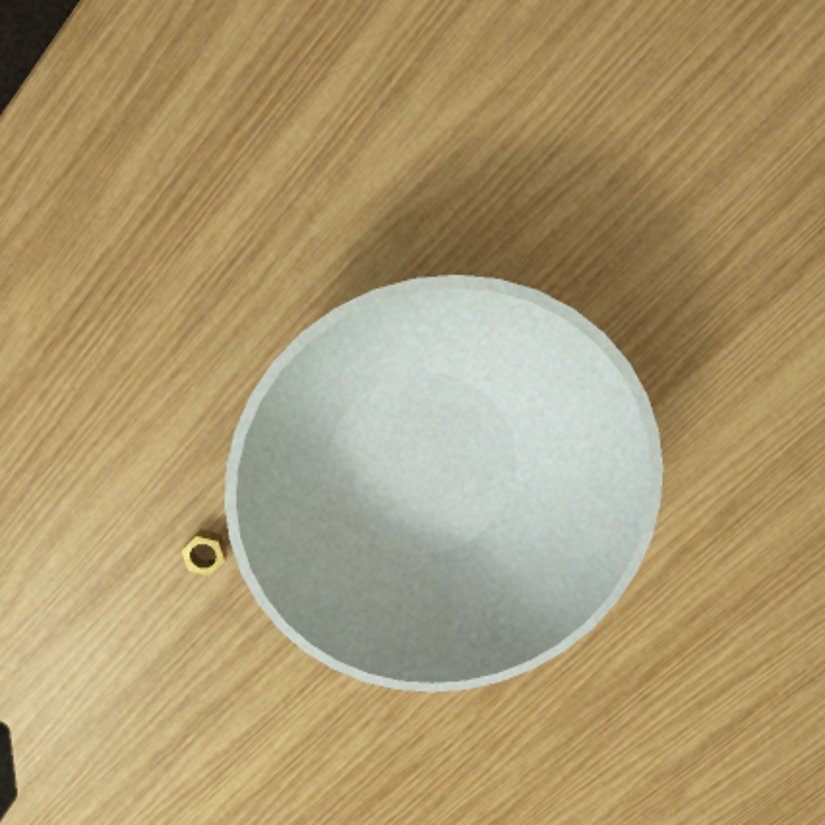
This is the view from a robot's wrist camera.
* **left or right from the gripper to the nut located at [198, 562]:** Left
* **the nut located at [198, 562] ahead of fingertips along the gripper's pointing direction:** 5.4 in
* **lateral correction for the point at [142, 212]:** Left
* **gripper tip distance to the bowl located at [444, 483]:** 5.5 in
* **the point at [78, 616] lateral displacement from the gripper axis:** Left: 4.2 in
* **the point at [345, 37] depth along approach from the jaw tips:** 5.3 in
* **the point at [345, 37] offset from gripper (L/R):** Left: 0.5 in
